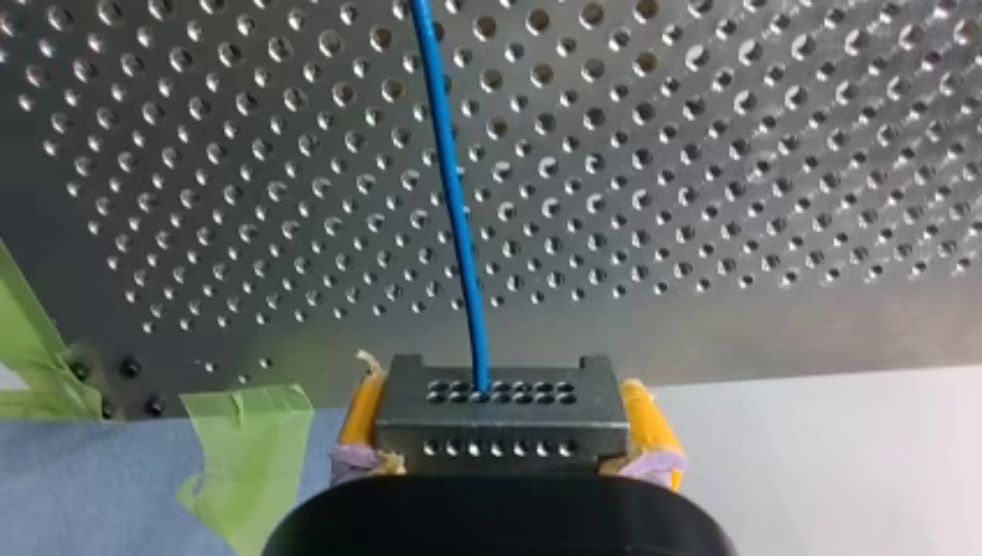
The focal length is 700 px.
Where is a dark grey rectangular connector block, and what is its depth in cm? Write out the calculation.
Position in the image: (543, 425)
Opposite edges: (378, 413), (624, 416)
Size in pixels = sqrt((624 - 378)^2 + (416 - 413)^2) = 246 px
Actual size: about 4.0 cm
Depth = focal length * actual size / size in pixels = 700 * 4.0 / 246 = 11.4 cm
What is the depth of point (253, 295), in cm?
34.5
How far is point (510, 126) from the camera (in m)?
0.289
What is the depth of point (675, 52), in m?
0.269
